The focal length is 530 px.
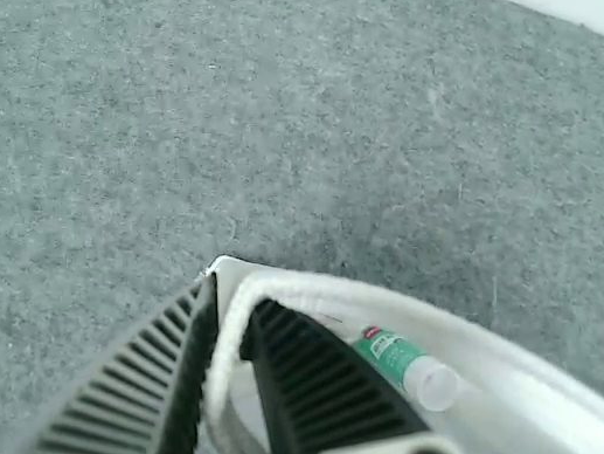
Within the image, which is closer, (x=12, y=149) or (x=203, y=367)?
(x=203, y=367)

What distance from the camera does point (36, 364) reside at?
26.4cm

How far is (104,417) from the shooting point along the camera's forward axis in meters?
0.084

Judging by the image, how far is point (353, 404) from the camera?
89mm

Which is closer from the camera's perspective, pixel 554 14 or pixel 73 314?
pixel 73 314

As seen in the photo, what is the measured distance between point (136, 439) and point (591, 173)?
14.30 inches

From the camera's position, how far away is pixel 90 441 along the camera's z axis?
0.079 metres

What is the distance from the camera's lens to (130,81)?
0.326 m

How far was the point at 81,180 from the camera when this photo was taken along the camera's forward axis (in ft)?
0.984

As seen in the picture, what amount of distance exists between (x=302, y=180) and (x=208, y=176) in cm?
5.7

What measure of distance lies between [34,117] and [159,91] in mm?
75

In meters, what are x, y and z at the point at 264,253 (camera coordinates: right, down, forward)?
(-0.022, 0.015, 0.306)

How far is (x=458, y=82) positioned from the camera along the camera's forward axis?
1.214ft

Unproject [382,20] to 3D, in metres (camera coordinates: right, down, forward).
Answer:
(0.057, -0.145, 0.378)

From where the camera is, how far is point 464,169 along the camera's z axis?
34.8 centimetres

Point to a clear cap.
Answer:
[437, 386]

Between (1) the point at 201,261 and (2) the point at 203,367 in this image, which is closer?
(2) the point at 203,367
